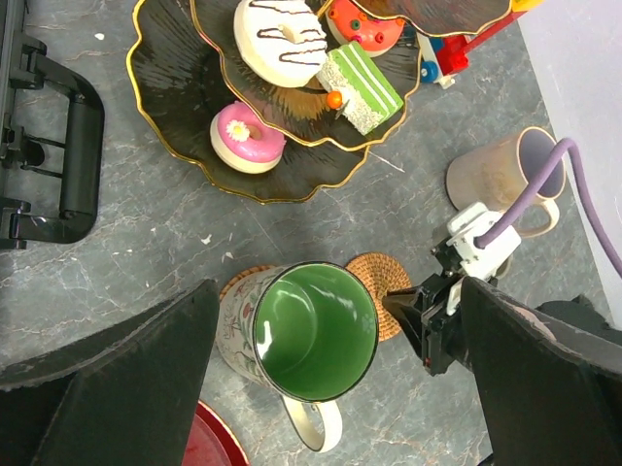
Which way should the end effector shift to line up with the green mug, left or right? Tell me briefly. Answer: For the green mug, it's left.
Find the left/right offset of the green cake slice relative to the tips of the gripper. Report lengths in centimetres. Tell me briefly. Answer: Maybe 0.8 cm right.
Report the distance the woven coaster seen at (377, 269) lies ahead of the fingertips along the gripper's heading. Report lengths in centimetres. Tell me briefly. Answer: Roughly 18.9 cm ahead of the tips.
